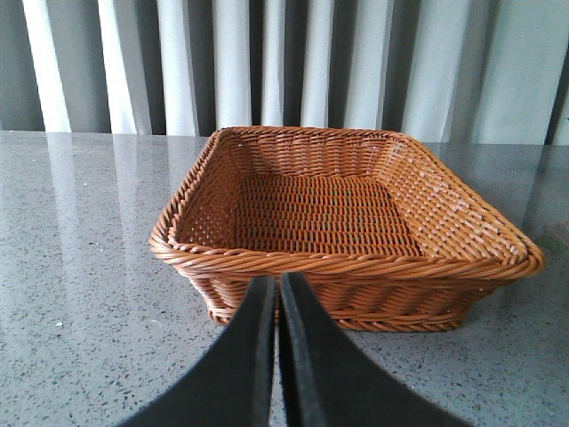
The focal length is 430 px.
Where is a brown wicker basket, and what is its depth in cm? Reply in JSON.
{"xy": [397, 246], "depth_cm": 39.0}
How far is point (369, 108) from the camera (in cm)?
75.1
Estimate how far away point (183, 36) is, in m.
0.698
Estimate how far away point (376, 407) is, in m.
0.061
